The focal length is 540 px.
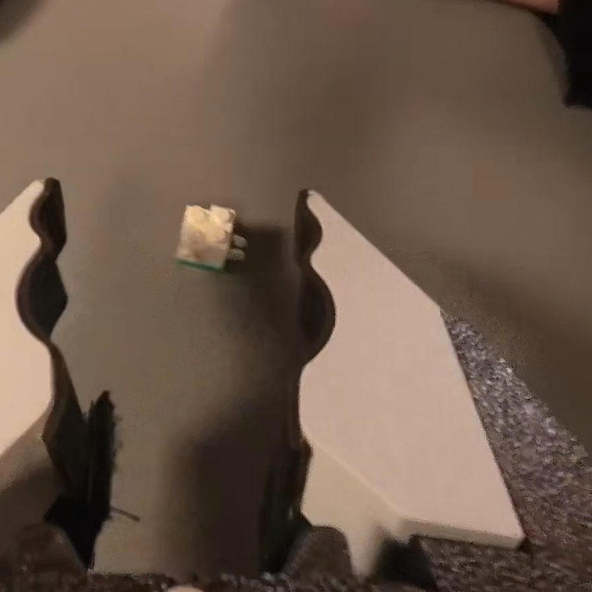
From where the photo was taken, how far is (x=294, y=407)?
0.079 meters

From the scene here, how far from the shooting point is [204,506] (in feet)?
0.512

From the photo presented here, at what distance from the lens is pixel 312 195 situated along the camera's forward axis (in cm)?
13.2

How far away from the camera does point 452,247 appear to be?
8.59 inches

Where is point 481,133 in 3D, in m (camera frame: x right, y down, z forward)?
(0.075, -0.071, 0.248)

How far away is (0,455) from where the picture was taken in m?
0.064

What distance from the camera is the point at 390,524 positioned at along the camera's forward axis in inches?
2.71

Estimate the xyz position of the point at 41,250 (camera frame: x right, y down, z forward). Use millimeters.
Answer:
(-50, -9, 96)

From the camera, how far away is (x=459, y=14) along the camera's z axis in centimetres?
28.1

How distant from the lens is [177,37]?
22.8 centimetres

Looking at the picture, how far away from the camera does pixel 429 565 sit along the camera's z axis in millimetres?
65

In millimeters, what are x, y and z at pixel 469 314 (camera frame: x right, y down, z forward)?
(57, 5, 207)
